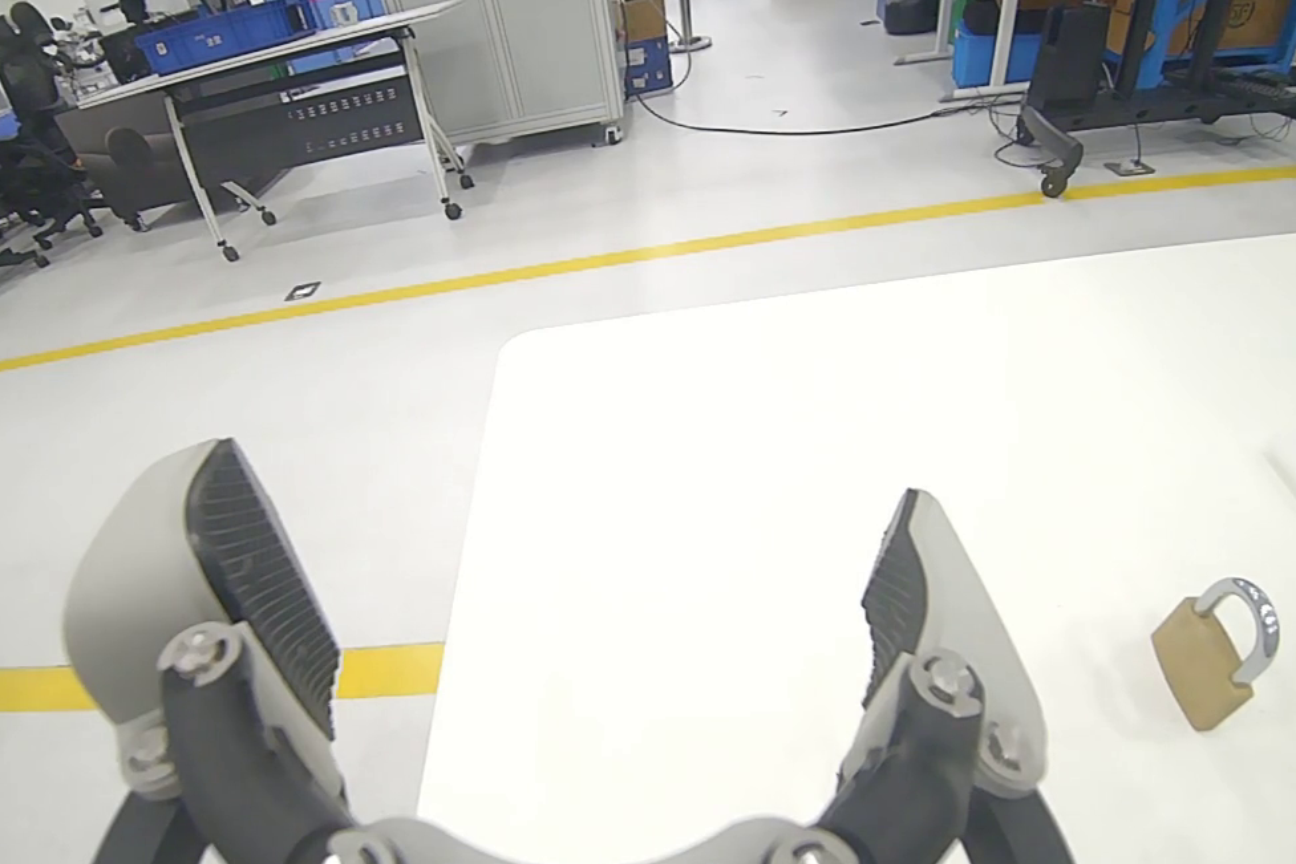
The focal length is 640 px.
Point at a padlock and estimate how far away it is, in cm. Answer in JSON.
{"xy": [1210, 681], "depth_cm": 23.9}
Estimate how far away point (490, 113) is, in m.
2.902
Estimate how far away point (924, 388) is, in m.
0.409
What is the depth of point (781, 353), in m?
0.457
